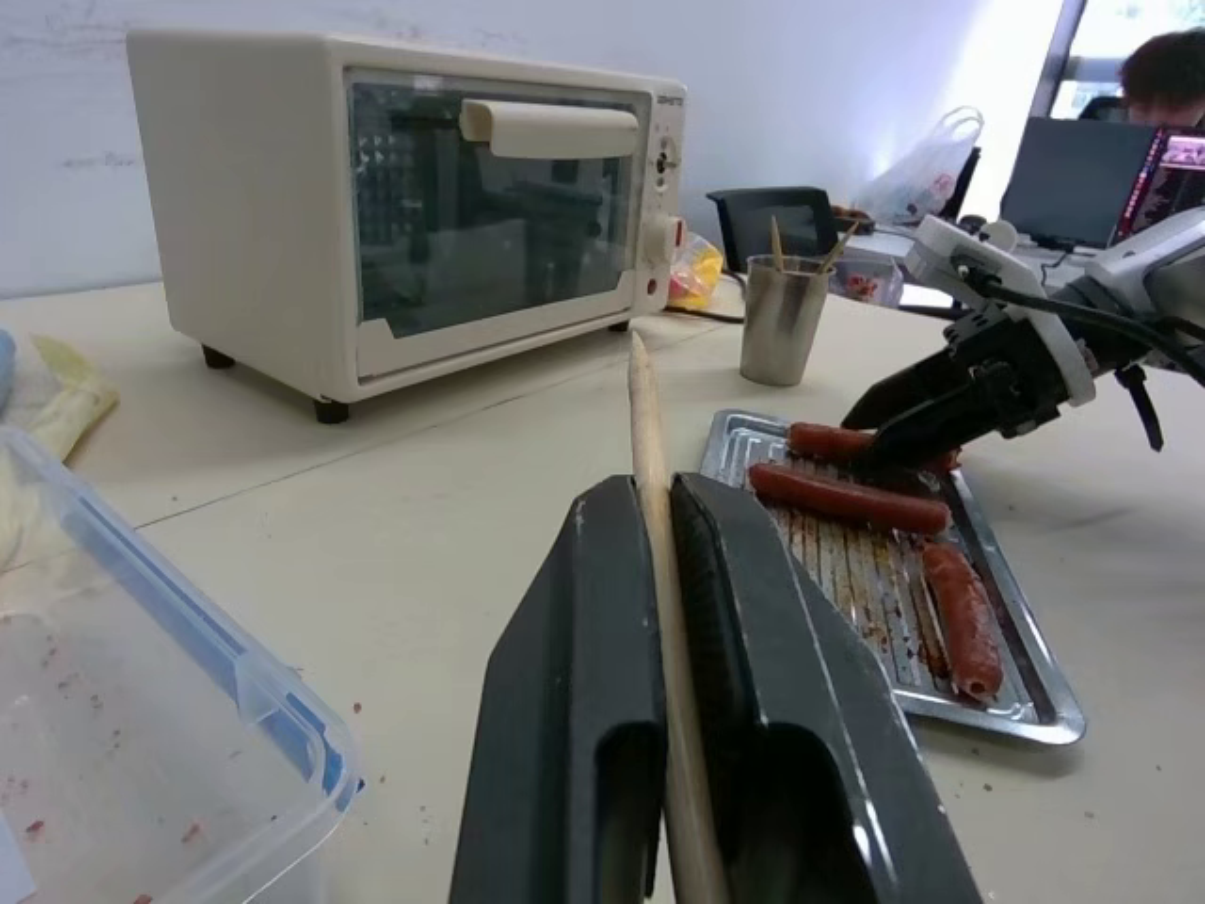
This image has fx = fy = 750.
What's the cup @ 784,300's width, in cm? Return JSON.
Answer: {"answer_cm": 5.2}
Okay, and how long is the cup @ 784,300, in cm? Return JSON.
Answer: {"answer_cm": 9.9}
Which has the larger distance to the camera, the cup @ 784,300 or the tray @ 868,569? Return JSON.
Answer: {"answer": "cup"}
which one is more distant the wooden skewer @ 697,867 or the sausage @ 801,490
Return JSON.
Answer: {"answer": "sausage"}
